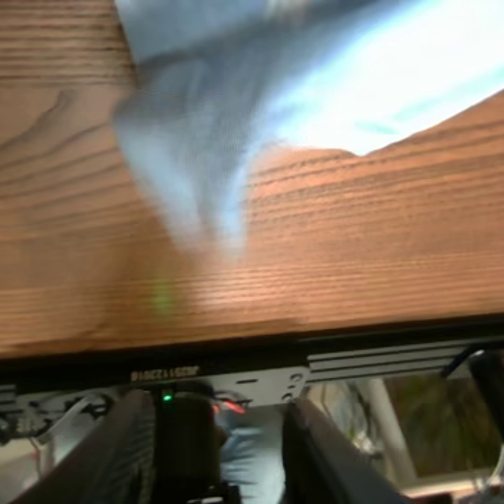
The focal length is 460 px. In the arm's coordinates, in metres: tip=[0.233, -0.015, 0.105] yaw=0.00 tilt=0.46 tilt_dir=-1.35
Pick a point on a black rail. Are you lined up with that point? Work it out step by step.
Black rail: at (193, 370)
Spot straight below the gripper: (185, 96)
Gap right in the picture ≈ -0.006 m
Gap up in the picture ≈ -0.194 m
Picture right, in the arm's axes = (cos(yaw), sin(yaw)) = (cos(0.00), sin(0.00)) = (1.000, 0.000)
Picture up, in the arm's axes = (-sin(yaw), cos(yaw)) = (0.000, 1.000)
Move = gap right * picture right + gap up * picture up = -0.006 * (1.000, 0.000) + (-0.194) * (0.000, 1.000) = (-0.006, -0.194) m
Goal = tip + move = (0.233, -0.015) + (-0.006, -0.194) = (0.227, -0.209) m
Length of the move = sqrt((-0.006)^2 + (-0.194)^2) = 0.194 m
Lined up (within 0.02 m)? 0.194 >= 0.02, so no
